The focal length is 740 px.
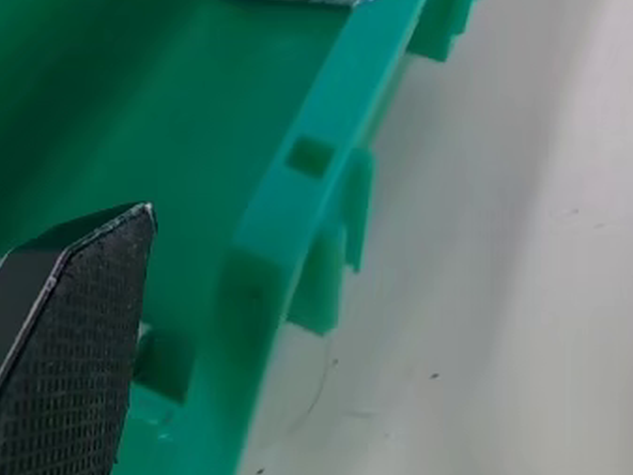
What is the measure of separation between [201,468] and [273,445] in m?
0.05

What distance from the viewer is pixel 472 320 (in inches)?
7.36

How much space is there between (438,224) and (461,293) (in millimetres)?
20

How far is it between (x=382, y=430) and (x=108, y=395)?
0.335 ft

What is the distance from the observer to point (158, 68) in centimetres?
22.0

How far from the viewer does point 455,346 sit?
183mm

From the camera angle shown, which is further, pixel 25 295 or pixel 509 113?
pixel 509 113

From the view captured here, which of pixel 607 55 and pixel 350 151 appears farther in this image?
pixel 607 55

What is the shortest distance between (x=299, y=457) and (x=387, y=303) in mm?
43

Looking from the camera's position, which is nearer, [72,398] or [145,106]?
[72,398]

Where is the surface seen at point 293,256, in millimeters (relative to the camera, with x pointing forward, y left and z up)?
(111, 3, -3)

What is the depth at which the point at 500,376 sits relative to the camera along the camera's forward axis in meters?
0.18

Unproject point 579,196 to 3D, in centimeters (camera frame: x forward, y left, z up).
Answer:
(20.6, -7.3, 1.2)

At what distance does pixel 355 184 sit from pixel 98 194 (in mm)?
91

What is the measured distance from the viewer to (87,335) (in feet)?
0.25

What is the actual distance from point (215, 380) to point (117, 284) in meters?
0.03

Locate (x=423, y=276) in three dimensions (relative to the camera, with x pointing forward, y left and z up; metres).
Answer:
(0.192, -0.027, -0.010)

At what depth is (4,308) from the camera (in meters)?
0.07

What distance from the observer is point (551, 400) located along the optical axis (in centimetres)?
17.7

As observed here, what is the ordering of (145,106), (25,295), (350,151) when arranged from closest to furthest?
1. (25,295)
2. (350,151)
3. (145,106)

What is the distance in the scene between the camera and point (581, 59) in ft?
0.75

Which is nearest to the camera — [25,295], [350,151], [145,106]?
[25,295]

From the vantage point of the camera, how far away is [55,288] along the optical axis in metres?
0.07
